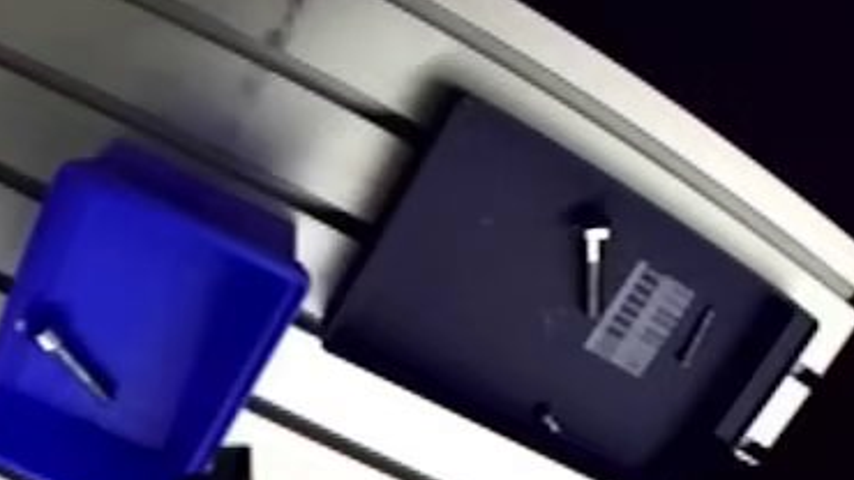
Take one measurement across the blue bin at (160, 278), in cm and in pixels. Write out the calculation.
Actual span ≈ 10.1 cm
Edges: (13, 293), (249, 394)
Apparent span = √((249 − 13)² + (394 − 293)²) = 257 px
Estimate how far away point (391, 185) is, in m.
0.384
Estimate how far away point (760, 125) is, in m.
1.280
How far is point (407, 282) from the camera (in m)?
0.396
